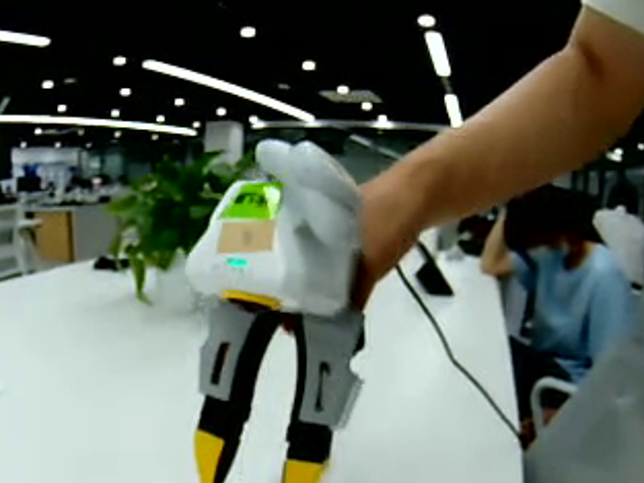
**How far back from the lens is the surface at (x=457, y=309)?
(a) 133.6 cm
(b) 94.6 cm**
(b) 94.6 cm

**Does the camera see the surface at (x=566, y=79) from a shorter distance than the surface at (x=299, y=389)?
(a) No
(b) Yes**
(a) No

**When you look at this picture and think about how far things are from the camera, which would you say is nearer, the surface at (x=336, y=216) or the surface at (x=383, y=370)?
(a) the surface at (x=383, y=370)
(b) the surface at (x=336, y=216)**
(b) the surface at (x=336, y=216)

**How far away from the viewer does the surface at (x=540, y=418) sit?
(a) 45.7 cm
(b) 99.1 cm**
(b) 99.1 cm

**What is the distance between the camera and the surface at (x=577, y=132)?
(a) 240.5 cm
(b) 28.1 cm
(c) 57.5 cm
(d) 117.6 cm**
(b) 28.1 cm

